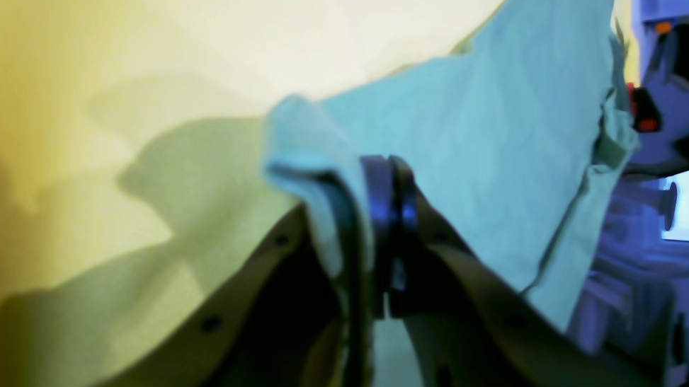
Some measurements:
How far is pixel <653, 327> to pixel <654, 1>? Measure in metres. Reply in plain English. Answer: From pixel <653, 327> to pixel <654, 1> it is 1.950m.
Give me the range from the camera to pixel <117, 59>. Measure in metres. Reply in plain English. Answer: In this image, the depth of pixel <117, 59> is roughly 0.115m.
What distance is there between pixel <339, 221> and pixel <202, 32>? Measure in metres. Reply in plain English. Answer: The actual distance between pixel <339, 221> and pixel <202, 32> is close to 0.082m.
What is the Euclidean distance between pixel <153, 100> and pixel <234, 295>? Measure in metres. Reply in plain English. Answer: A straight line from pixel <153, 100> to pixel <234, 295> would be 0.078m long.
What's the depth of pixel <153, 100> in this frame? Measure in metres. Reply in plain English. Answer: The camera sees pixel <153, 100> at a depth of 0.122m.
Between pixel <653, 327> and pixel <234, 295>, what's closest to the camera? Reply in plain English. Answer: Of the two, pixel <653, 327> and pixel <234, 295>, the one nearest the camera is pixel <234, 295>.
